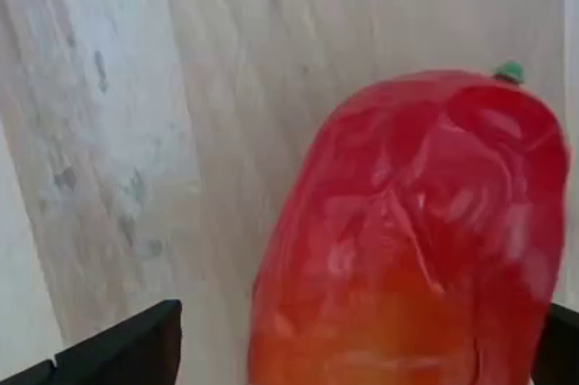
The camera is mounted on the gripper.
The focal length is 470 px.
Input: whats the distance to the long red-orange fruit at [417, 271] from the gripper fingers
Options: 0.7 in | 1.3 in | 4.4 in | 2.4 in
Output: 1.3 in
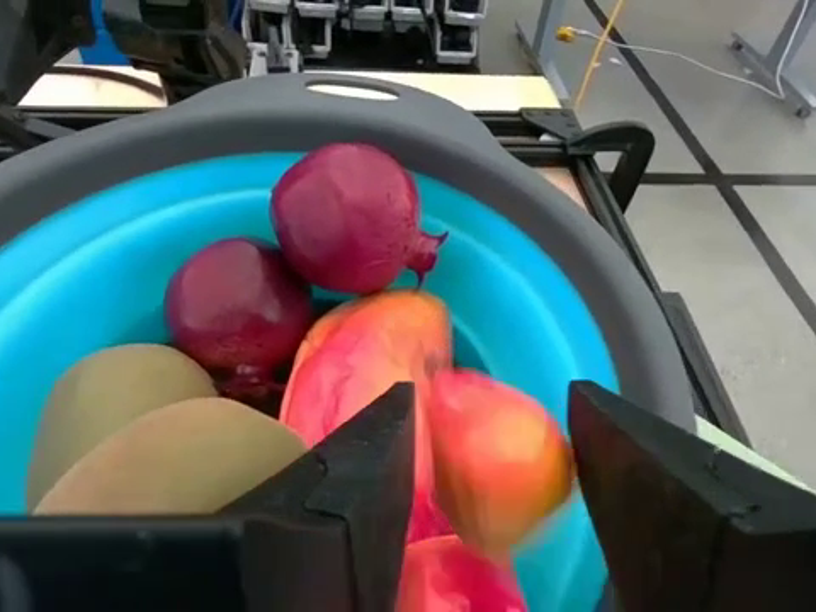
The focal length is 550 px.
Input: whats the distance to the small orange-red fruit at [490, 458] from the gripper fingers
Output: 0.7 in
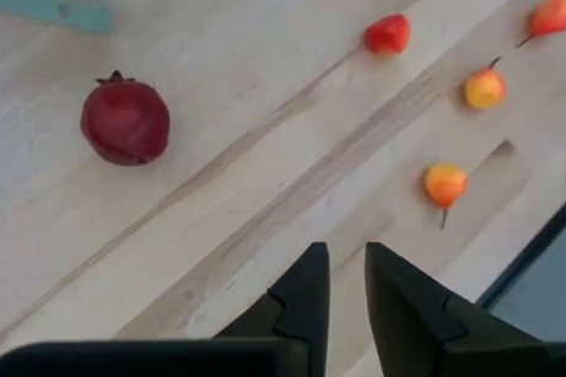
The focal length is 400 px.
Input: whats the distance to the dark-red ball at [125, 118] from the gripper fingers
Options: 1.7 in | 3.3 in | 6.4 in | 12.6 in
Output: 6.4 in
